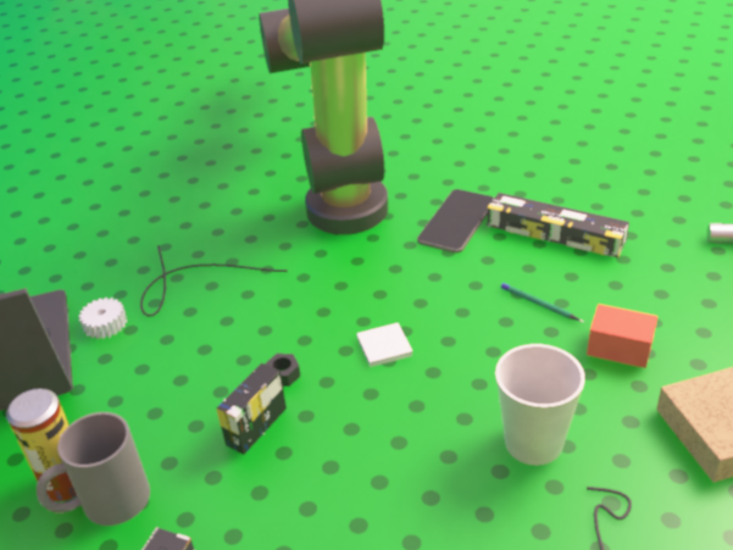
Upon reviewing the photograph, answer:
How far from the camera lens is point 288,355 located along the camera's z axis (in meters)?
1.09

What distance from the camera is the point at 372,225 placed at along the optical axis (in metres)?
1.32

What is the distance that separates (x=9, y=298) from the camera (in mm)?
937

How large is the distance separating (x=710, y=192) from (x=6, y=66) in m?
1.48

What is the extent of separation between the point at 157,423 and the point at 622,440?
54.5 centimetres

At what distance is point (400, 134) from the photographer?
1545 mm

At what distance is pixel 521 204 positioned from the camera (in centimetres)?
129.1

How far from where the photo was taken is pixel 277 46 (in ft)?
4.49

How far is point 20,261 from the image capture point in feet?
4.33

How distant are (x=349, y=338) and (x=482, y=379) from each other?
18.6cm

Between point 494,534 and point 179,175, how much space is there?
2.854 feet

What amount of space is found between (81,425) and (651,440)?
0.63 metres

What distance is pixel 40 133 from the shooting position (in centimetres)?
164.1

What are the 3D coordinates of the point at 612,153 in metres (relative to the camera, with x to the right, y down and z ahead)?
(0.411, -0.203, 1.451)

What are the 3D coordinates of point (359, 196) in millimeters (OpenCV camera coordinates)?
(-11, -119, 1312)

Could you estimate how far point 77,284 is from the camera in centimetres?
126.5

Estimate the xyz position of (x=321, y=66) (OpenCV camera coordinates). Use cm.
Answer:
(-6.0, -27.6, 114.0)
